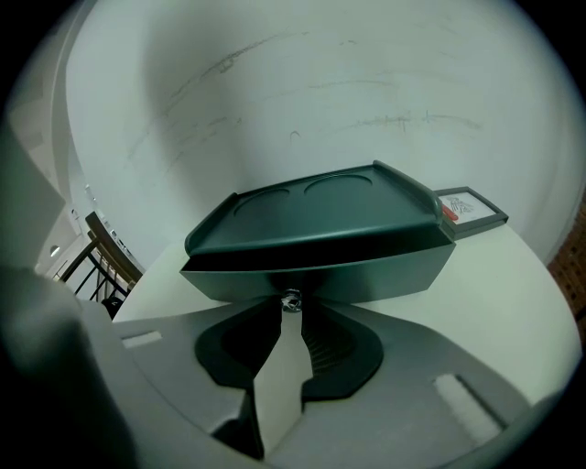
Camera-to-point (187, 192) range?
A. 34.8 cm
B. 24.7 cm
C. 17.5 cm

B

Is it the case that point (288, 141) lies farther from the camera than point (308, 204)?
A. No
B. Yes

B

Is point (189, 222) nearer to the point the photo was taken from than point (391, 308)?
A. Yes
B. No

B

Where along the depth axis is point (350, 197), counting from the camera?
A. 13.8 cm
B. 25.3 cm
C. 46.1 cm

A

